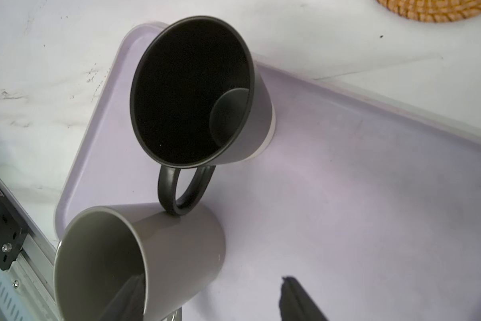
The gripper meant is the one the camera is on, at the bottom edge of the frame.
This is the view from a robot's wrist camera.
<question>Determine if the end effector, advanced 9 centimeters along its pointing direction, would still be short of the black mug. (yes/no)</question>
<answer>Yes.</answer>
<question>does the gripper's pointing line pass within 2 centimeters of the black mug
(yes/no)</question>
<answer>Yes.</answer>
